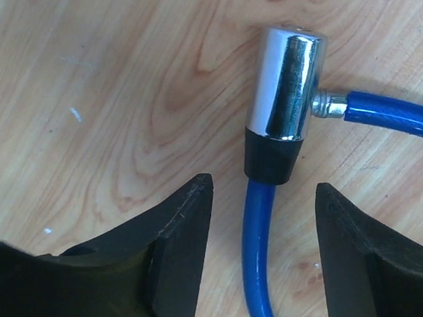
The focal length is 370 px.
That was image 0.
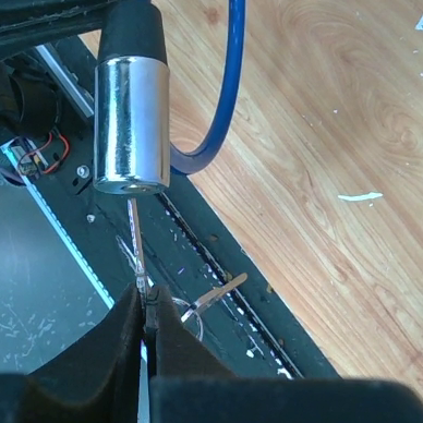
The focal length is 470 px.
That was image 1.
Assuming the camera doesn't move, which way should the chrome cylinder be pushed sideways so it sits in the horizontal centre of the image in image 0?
Left
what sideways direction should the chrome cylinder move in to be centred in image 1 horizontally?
Right
